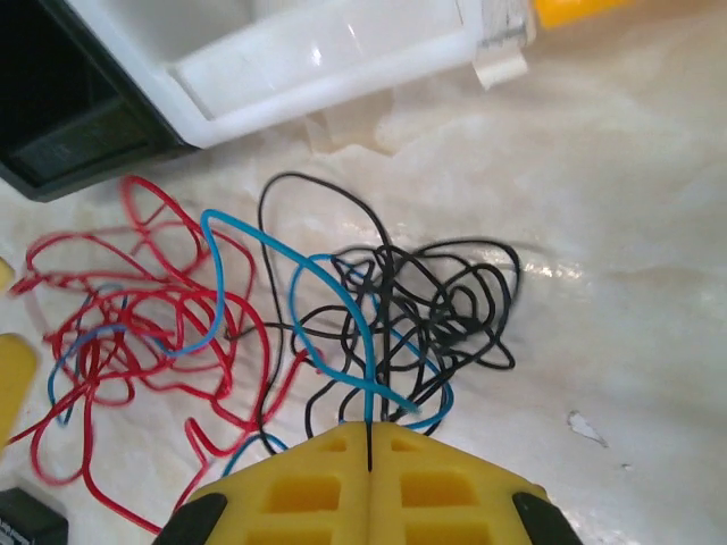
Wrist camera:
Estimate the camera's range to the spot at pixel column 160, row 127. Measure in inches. about 6.3 in
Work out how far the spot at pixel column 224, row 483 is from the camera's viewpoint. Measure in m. about 0.066 m
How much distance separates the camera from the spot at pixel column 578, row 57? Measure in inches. about 5.0 in
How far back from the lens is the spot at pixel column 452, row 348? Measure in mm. about 146 mm
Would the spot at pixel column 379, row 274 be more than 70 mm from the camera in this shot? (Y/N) Y
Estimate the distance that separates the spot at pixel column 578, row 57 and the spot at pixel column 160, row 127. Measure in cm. about 14.0 cm
